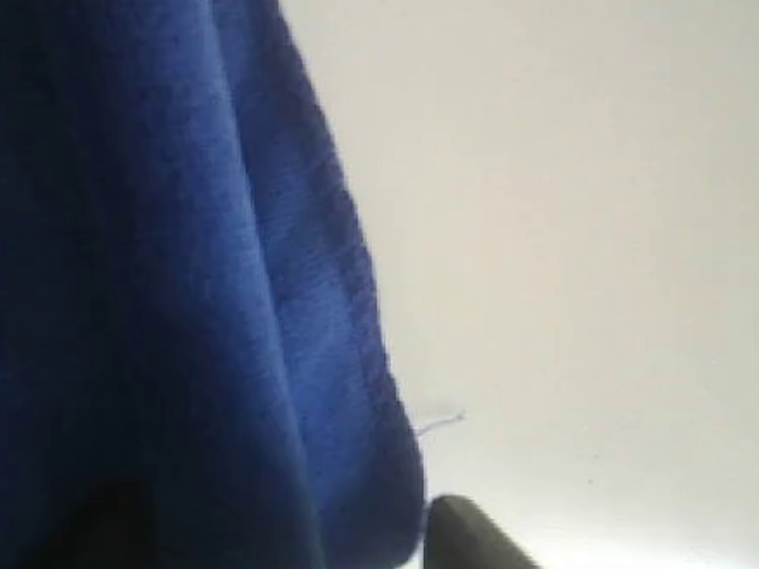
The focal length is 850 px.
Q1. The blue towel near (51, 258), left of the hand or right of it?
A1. Left.

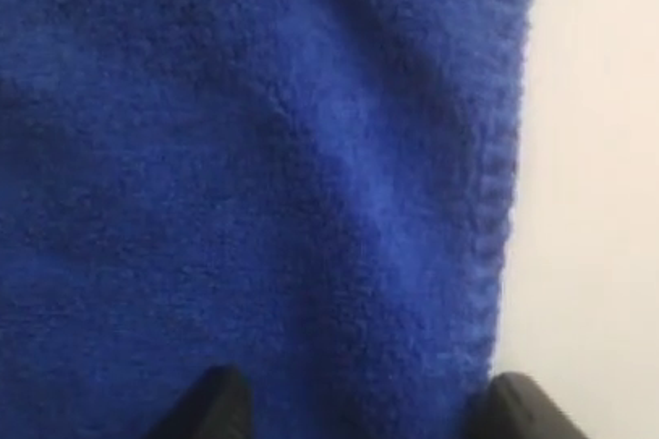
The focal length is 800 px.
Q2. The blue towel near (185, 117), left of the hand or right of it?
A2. Left.

